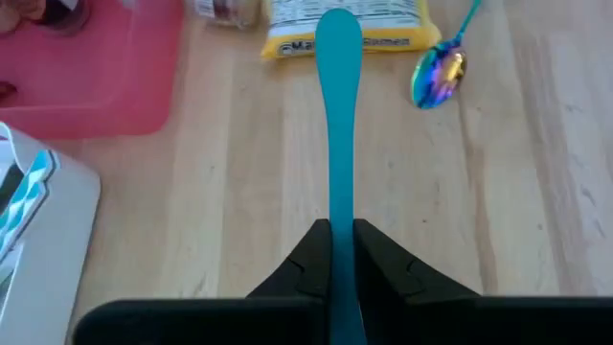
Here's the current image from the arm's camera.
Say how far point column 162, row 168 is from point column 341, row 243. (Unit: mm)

216 millimetres

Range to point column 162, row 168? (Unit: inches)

10.4 inches

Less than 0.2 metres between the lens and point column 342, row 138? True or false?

true

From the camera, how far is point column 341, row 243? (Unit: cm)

9.8 centimetres

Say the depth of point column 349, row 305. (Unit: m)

0.092 metres

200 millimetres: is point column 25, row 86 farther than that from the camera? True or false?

true

